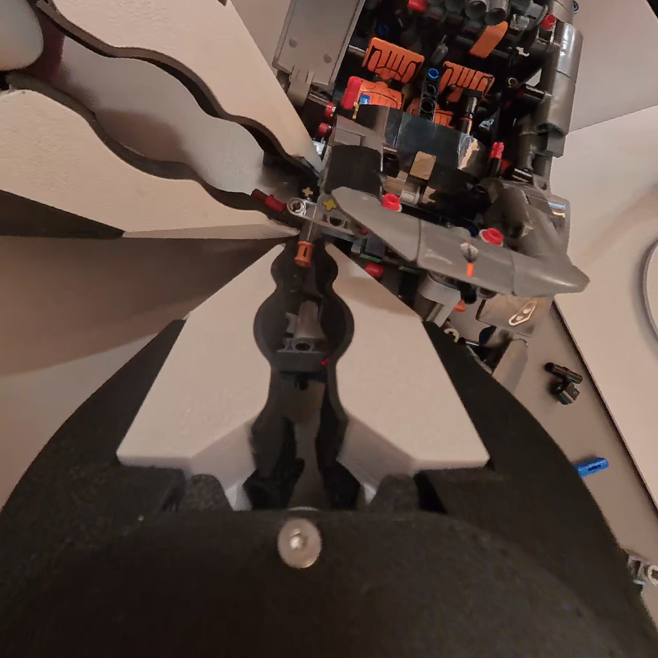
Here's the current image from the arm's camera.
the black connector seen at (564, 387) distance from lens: 18.3 centimeters
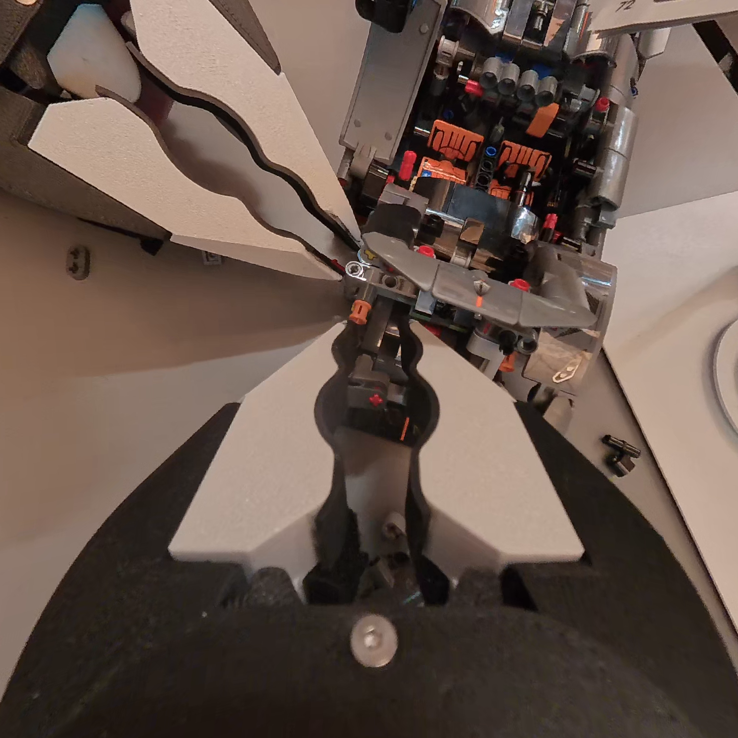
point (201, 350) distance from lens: 18.1 centimeters
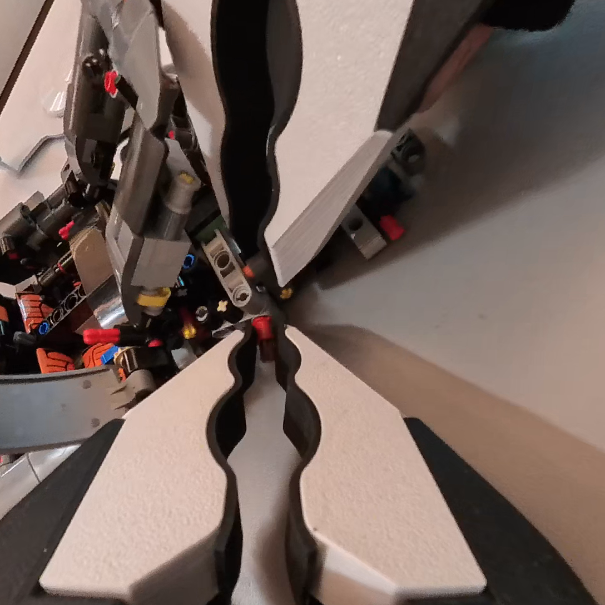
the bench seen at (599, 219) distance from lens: 13.4 centimeters
